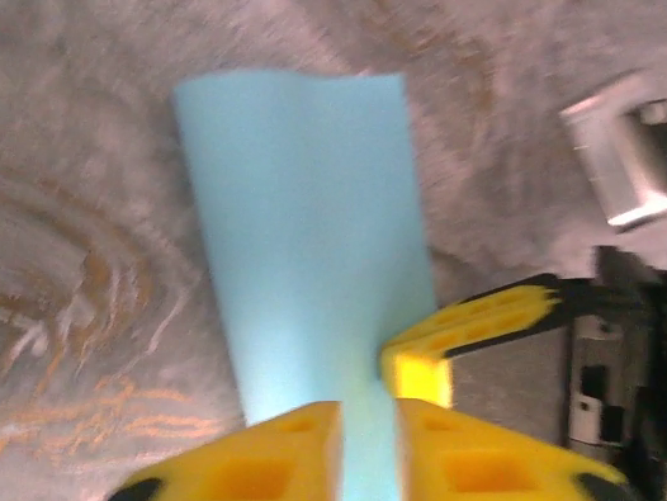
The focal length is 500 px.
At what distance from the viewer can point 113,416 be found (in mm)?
142

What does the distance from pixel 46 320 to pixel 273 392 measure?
7.0cm

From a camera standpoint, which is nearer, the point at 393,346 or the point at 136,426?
the point at 136,426

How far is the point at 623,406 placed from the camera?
0.140 meters

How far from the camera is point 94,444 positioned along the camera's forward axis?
0.459 ft

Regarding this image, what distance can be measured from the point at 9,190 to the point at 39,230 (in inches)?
0.46

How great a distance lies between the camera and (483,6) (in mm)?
198

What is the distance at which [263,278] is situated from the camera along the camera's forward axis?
0.159 meters

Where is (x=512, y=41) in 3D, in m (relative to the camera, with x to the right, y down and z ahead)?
(0.078, -0.091, 0.209)

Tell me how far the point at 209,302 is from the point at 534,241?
151mm

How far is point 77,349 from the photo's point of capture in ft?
0.445

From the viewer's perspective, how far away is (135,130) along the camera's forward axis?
13.8 cm

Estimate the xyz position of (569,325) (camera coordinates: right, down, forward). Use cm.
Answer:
(6.6, 2.1, 13.6)

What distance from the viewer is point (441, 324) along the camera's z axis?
180 mm

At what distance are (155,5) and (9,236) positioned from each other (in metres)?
0.072

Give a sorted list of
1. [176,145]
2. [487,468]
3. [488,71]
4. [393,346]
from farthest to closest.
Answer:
[488,71], [393,346], [176,145], [487,468]

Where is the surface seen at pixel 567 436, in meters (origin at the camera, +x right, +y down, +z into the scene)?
(0.070, 0.056, 0.145)

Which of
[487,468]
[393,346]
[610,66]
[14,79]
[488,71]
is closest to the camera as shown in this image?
[487,468]

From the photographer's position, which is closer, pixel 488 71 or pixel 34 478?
pixel 34 478

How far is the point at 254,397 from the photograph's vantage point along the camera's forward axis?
16.2 cm

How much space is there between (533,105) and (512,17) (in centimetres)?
3.9

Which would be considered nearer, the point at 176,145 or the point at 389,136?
the point at 176,145

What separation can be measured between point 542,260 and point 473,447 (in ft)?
0.591
